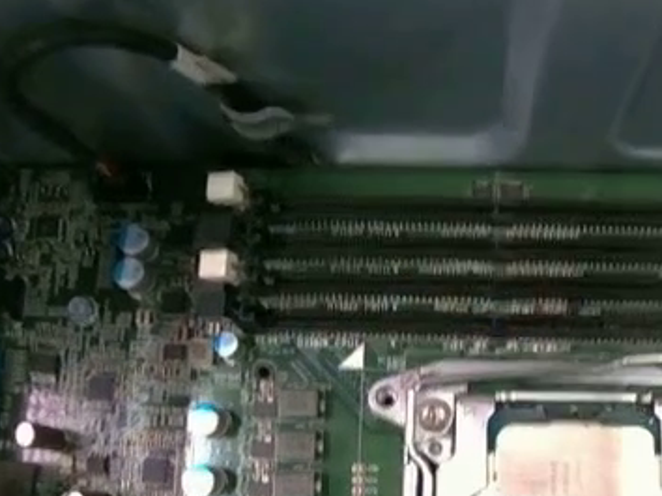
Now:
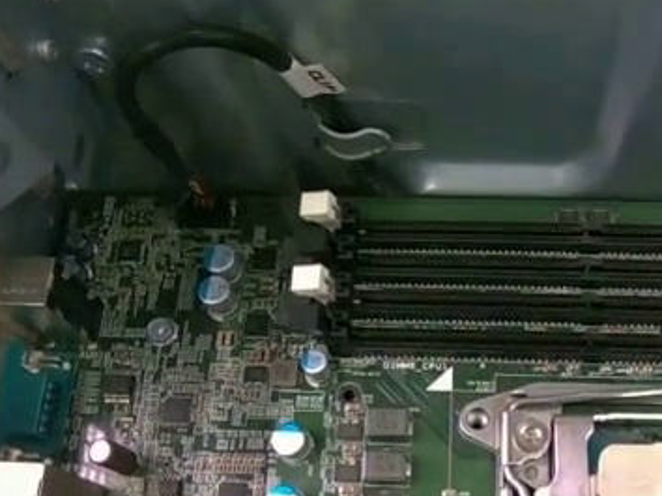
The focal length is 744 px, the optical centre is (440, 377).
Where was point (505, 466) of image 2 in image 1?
[410, 444]
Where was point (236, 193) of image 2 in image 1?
[152, 165]
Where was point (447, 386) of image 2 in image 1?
[358, 364]
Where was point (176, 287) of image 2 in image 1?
[95, 264]
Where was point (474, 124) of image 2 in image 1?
[377, 103]
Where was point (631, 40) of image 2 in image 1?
[518, 32]
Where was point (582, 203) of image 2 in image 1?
[497, 174]
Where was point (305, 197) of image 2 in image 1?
[212, 178]
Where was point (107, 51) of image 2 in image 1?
out of view
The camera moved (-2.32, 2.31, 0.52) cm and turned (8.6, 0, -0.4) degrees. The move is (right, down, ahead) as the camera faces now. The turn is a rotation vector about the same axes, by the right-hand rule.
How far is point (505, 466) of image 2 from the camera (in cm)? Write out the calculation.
In image 1: (410, 444)
Lens distortion: small
Without the rotation = (410, 444) rotated by (-8.6, 0, 0.4) degrees = (408, 559)
Shift in x = 408 - 505 = -97 px
Pixels from centre = 408 - 440 = -32 px
Depth = (focal length * move right - pixels from centre * move ahead) / shift = (744 * (-2.32) - (-32) * 0.52) / (-97) = (-1726.08 - (-16.64)) / (-97) = -1709.44 / (-97) = 17.6 cm
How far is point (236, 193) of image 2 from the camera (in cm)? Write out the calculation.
In image 1: (152, 165)
Lens distortion: small
Without the rotation = (152, 165) rotated by (-8.6, 0, 0.4) degrees = (162, 280)
Shift in y = 280 - 193 = 87 px
Pixels from centre = 280 - 377 = -97 px
Depth = (focal length * move down - pixels from centre * move ahead) / shift = (744 * 2.31 - (-97) * 0.52) / 87 = (1718.64 - (-50.44)) / 87 = 1769.08 / 87 = 20.3 cm
